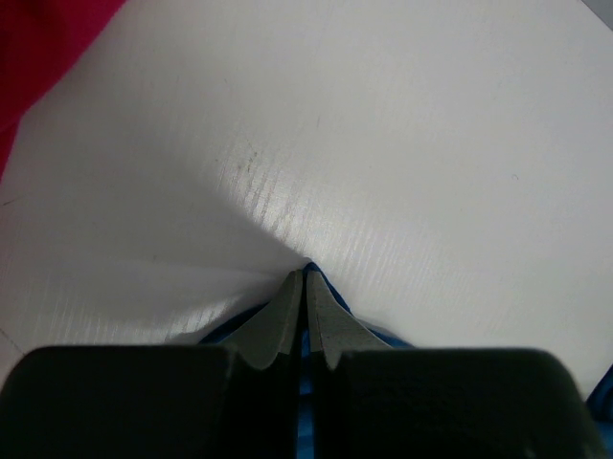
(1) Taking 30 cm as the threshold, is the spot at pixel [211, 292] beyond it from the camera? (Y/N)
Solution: N.
